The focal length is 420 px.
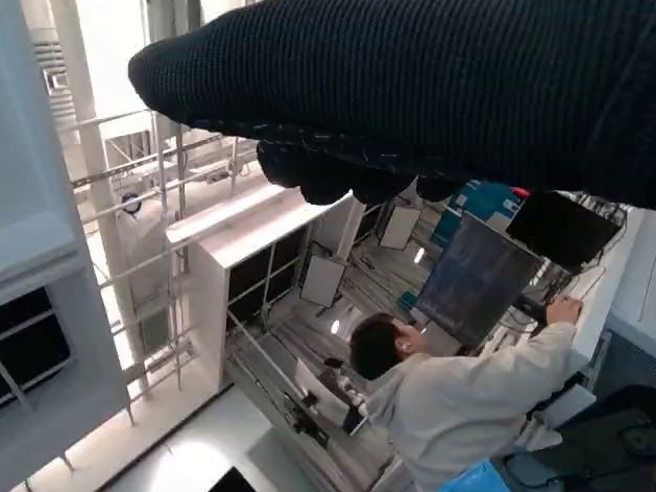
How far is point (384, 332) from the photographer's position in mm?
1279

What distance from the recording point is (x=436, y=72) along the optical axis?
62 millimetres

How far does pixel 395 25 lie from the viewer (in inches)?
2.50

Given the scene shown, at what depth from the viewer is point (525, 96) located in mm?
58

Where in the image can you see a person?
(452, 395)

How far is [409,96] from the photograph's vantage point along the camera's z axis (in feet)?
0.21

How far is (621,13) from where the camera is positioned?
0.164 feet

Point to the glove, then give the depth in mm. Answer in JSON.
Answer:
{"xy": [410, 89], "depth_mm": 64}

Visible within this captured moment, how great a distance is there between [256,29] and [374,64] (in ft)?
0.08

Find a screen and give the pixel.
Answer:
(479,276)

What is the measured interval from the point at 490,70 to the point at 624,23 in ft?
0.05

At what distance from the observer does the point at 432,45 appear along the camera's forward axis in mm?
62

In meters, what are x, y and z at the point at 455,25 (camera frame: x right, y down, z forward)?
(0.019, -0.032, 0.061)

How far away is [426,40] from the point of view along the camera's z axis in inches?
2.44

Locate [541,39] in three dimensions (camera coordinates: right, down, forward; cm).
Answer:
(2.8, -2.7, 5.5)
